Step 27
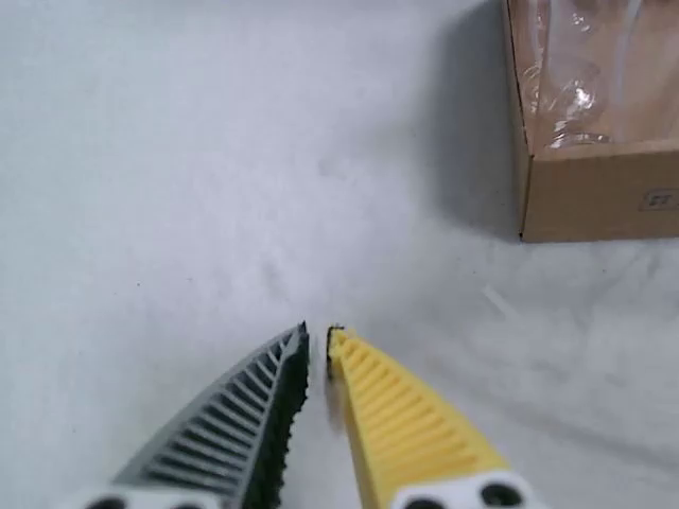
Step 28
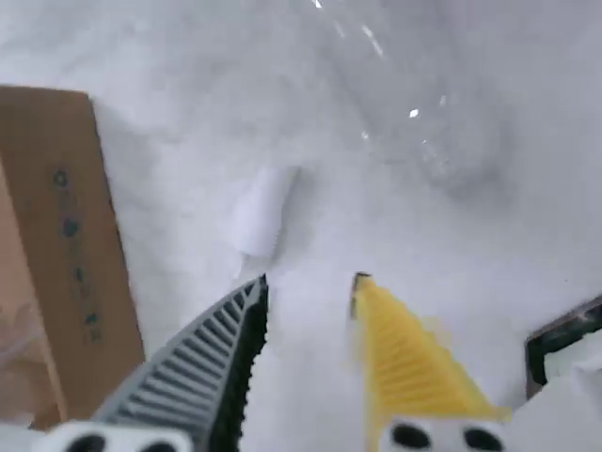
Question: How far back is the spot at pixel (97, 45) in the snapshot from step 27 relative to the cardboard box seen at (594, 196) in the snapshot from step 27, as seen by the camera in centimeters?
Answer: 17.2

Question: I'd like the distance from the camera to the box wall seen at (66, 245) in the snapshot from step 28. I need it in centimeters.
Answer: 18.7

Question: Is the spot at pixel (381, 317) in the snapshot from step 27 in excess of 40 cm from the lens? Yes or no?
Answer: No.

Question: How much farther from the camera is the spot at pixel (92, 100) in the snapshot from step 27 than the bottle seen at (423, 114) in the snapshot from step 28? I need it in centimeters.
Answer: 12.8

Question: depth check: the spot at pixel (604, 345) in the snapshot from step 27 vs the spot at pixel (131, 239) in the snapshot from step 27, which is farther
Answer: spot at pixel (131, 239) in the snapshot from step 27

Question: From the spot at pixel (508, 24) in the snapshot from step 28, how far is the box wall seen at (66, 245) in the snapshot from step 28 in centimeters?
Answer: 19.7

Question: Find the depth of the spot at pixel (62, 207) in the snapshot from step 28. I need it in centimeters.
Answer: 18.7

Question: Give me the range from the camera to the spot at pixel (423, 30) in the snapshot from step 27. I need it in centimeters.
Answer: 24.2

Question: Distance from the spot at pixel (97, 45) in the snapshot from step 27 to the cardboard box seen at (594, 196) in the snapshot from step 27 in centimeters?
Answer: 32.2

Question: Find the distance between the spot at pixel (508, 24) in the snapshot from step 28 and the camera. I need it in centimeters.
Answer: 15.2

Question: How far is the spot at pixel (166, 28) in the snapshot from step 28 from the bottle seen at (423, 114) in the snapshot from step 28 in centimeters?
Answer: 12.4

